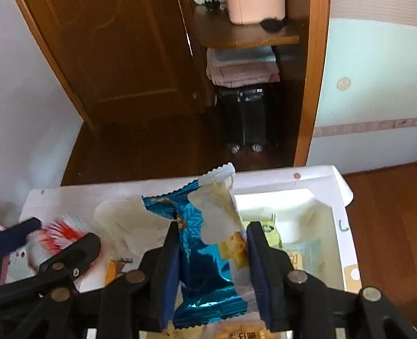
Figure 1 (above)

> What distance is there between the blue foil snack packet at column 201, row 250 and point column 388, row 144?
45.8 inches
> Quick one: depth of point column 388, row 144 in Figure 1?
36.3 inches
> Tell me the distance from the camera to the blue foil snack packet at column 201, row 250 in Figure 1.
4.0 inches
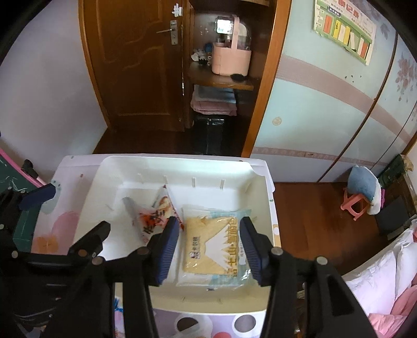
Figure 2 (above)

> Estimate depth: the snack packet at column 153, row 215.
9.6 inches
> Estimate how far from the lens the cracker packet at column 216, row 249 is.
9.7 inches
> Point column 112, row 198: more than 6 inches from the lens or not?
yes
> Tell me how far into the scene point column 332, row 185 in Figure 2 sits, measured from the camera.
48.0 inches
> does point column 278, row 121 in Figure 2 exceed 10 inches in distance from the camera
yes
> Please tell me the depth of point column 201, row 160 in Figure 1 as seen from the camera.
51.5 inches
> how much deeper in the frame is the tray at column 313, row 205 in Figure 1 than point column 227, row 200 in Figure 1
7.6 inches
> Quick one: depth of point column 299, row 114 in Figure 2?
26.0 inches
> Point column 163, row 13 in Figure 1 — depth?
39.2 inches
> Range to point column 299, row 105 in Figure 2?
24.2 inches
